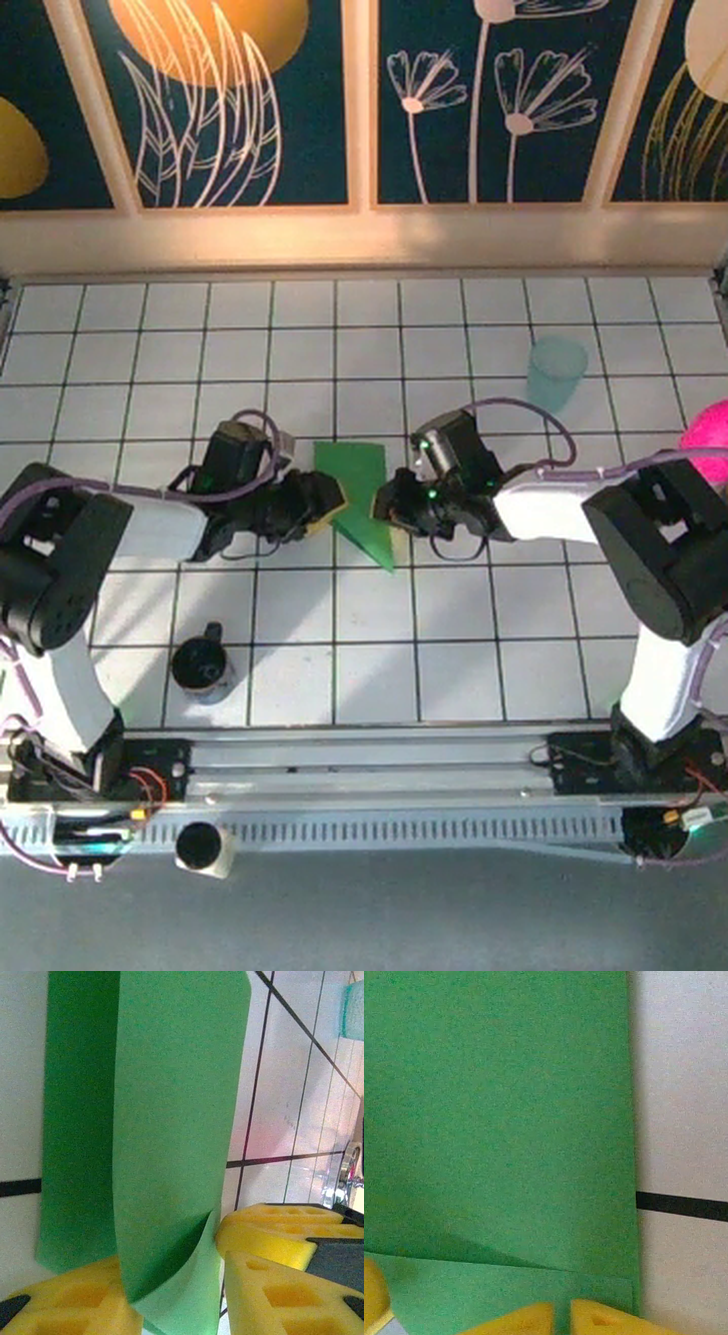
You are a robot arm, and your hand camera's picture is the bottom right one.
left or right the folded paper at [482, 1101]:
left
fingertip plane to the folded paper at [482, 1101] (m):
0.04
